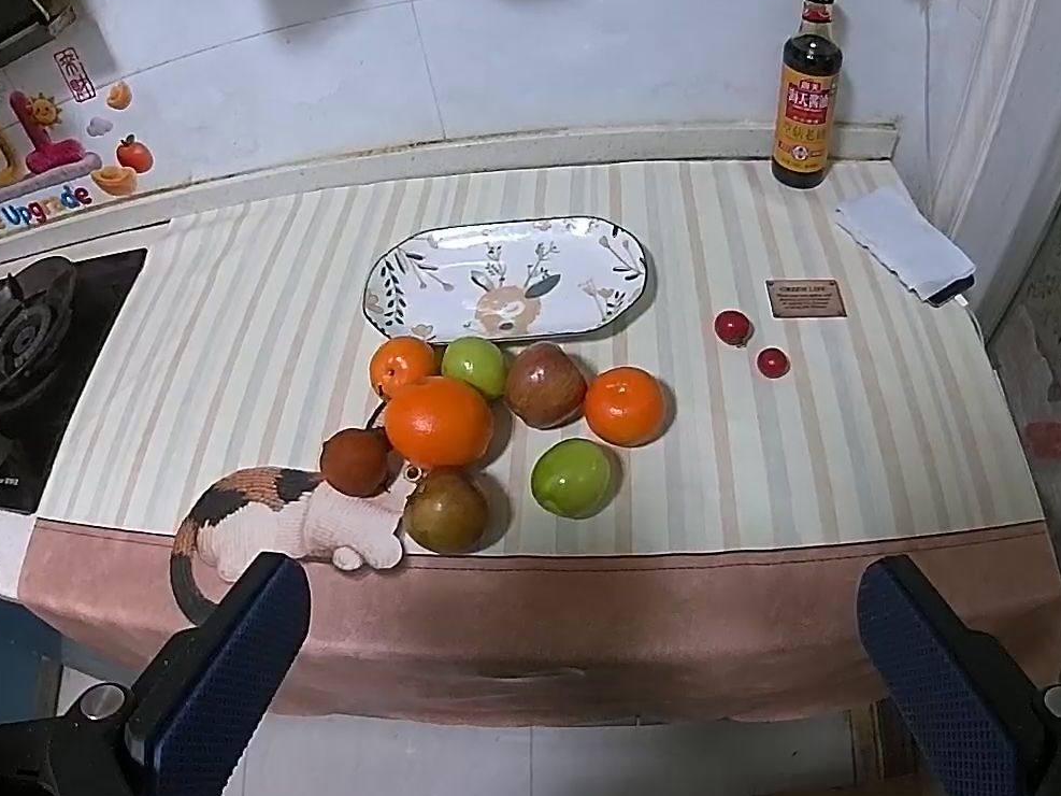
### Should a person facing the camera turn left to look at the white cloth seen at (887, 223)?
yes

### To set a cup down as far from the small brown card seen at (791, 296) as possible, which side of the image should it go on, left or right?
left

